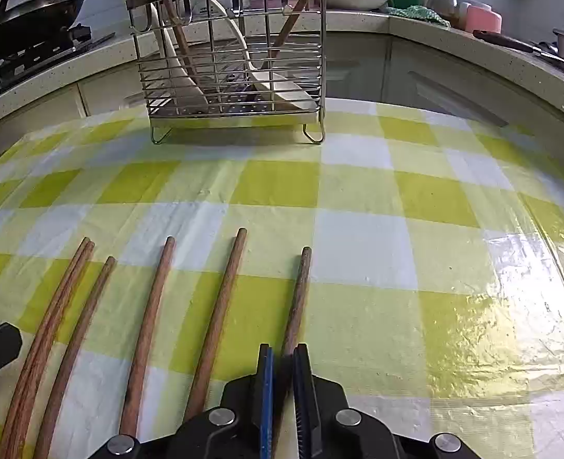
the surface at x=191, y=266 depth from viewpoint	17 cm
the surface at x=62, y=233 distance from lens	20 cm
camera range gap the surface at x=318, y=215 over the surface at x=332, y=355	7 cm
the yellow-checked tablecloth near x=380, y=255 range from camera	17 cm
